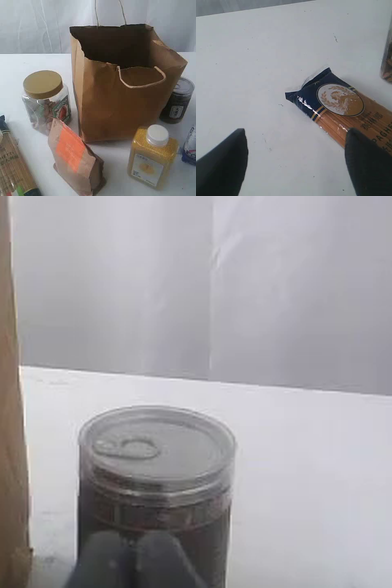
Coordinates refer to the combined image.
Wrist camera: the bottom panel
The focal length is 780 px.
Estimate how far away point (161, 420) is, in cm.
39.6
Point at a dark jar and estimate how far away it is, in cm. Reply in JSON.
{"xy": [154, 491], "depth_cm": 34.3}
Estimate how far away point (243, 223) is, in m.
0.787
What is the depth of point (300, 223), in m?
0.778
